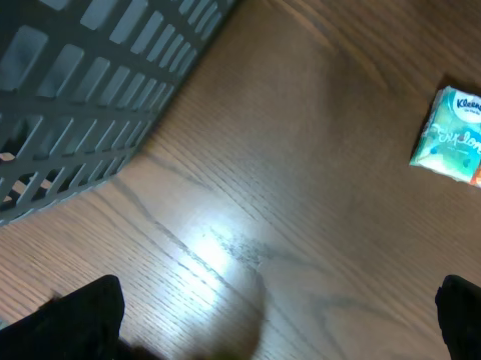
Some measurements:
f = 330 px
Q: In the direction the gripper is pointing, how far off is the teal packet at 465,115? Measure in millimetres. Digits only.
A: 208
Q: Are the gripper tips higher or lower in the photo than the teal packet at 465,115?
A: lower
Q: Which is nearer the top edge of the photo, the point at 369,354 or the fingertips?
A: the fingertips
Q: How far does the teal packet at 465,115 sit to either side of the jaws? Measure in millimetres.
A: right: 165
